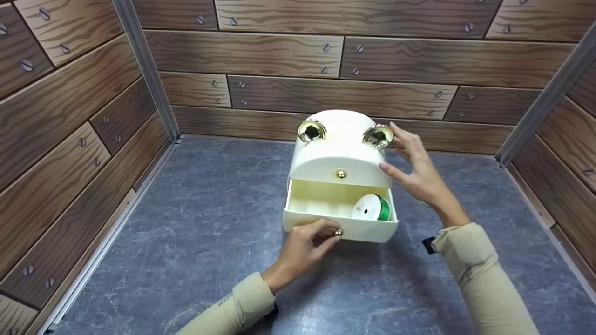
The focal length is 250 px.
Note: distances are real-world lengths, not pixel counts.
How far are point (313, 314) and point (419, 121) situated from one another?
675 mm

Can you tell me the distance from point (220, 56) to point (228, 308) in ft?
2.200

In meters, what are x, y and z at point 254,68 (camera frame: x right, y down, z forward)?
(-0.105, -0.291, 0.782)

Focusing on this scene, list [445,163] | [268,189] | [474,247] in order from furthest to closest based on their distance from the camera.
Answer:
1. [445,163]
2. [268,189]
3. [474,247]

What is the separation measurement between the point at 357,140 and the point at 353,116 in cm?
9.7

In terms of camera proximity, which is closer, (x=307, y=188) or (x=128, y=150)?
(x=307, y=188)

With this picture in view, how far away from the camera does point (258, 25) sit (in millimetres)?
692

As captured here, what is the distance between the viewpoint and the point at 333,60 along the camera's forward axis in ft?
2.420

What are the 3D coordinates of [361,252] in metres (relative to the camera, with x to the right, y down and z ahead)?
(0.178, 0.221, 0.618)

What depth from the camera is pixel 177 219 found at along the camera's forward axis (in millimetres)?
688

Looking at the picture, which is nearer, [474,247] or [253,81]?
[474,247]

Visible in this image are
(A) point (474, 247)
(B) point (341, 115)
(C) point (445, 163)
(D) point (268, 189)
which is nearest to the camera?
(A) point (474, 247)

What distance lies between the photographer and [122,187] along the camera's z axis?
2.465 ft

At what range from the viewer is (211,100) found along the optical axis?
0.876 meters

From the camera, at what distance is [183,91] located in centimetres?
86.8

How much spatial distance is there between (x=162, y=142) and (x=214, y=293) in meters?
0.612

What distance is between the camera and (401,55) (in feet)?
2.315

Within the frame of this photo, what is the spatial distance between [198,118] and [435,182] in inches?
31.26

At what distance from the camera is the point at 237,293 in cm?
43.3

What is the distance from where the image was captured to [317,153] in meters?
0.542

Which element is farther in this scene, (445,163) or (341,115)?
(445,163)

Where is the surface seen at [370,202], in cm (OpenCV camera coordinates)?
(17.6, 8.6, 53.9)

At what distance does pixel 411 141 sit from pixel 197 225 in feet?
1.808
